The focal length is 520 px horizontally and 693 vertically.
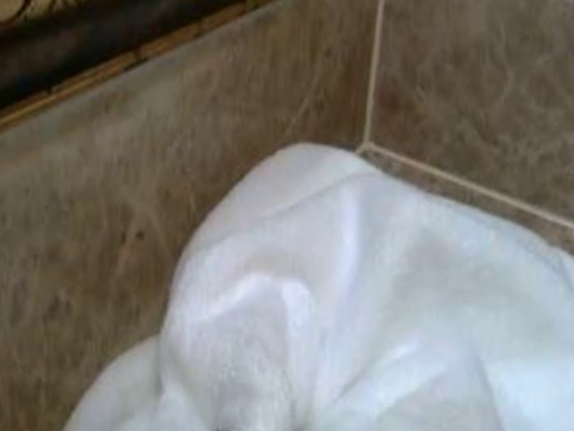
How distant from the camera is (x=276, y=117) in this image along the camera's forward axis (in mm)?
329

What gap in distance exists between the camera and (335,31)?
0.37 metres

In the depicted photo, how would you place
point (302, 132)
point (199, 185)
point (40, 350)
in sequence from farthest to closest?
point (302, 132), point (199, 185), point (40, 350)

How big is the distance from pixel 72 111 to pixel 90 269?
5.3 centimetres

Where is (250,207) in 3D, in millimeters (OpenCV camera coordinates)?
(-19, -3, 271)

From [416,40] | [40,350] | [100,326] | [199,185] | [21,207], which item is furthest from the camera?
[416,40]

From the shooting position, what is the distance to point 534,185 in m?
0.40

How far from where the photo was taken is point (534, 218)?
40.6 cm

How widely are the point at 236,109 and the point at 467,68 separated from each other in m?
0.20

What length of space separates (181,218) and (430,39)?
0.24 meters

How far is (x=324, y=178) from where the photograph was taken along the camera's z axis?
0.28m

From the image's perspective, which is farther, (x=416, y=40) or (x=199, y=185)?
(x=416, y=40)

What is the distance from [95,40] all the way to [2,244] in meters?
0.07

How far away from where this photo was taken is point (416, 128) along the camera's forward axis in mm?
442

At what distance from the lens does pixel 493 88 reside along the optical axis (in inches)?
15.91

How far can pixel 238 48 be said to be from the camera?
0.28 metres

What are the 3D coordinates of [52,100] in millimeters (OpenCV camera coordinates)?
(-90, -33, 194)

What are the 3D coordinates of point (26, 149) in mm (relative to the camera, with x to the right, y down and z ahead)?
(-96, -18, 185)

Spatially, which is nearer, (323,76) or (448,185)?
(323,76)

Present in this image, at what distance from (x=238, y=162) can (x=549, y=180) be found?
0.769 ft

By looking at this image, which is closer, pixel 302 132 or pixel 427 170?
pixel 302 132

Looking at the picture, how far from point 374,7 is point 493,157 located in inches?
4.85

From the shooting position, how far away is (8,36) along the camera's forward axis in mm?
167
